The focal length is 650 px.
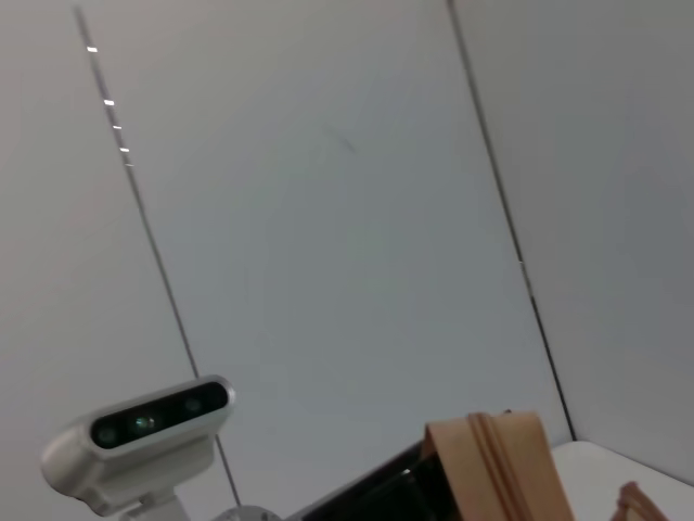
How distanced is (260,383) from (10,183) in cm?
33.9

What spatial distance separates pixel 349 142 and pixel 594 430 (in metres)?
0.456

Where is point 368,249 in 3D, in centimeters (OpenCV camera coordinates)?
(1.7, -1.5, 77.7)

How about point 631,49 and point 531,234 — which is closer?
point 631,49

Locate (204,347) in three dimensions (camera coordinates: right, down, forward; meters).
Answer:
(-0.167, 0.096, 0.735)

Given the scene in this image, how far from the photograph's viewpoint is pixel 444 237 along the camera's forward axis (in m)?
0.799

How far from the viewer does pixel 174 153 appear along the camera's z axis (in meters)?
0.723

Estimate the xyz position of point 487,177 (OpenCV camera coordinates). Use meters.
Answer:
(0.164, -0.104, 0.811)

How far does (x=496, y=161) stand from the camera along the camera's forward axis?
2.690ft

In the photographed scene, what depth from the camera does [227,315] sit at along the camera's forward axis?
74.0cm

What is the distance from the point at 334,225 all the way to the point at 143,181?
0.216 meters

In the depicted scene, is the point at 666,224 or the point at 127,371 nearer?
the point at 666,224

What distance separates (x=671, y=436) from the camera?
0.677 meters

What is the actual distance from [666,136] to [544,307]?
30.9 cm

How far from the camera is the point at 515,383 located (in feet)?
2.713

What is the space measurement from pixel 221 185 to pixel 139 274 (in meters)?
0.132

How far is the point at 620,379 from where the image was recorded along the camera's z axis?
0.727 m

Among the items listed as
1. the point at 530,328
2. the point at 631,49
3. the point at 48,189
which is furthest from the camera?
the point at 530,328

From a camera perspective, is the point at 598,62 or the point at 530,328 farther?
the point at 530,328

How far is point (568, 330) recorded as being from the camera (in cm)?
79.2

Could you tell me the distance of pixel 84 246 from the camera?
27.73 inches

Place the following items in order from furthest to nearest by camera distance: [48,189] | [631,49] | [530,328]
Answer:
[530,328], [48,189], [631,49]

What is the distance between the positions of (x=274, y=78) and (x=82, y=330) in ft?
1.137
